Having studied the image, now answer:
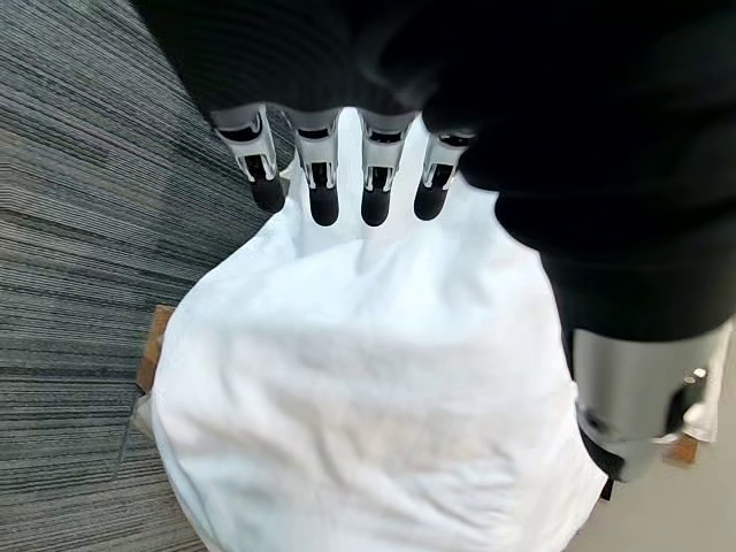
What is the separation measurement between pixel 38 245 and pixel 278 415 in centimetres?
45.4

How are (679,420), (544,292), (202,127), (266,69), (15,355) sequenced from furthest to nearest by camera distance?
(202,127) → (15,355) → (544,292) → (679,420) → (266,69)

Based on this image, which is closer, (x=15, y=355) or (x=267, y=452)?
(x=267, y=452)

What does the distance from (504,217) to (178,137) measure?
25.99 inches

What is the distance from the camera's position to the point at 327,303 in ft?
0.89

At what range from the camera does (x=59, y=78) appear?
1.544 feet

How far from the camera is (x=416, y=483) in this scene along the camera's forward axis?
0.941ft

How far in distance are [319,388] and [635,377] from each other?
225 millimetres

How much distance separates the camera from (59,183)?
485 millimetres

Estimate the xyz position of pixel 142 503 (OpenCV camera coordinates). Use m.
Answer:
(-0.404, 0.360, 0.617)

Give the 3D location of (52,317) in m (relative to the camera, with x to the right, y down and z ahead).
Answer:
(-0.450, 0.032, 0.497)

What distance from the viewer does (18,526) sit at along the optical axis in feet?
1.62

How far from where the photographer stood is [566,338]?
3.72 inches

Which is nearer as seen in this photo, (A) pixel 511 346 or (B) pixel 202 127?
(A) pixel 511 346

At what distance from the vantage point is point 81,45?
1.580 feet

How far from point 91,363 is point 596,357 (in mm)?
666

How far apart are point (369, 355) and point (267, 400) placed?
8.9cm

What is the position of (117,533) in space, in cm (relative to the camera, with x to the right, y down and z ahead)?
(-43.1, 39.9, 59.4)

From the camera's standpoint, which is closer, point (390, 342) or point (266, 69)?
point (266, 69)

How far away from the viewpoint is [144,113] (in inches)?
21.56

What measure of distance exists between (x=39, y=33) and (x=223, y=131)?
0.58 meters

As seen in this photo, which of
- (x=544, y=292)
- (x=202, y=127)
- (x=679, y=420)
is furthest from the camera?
(x=202, y=127)

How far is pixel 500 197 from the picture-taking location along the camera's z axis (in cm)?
7.8
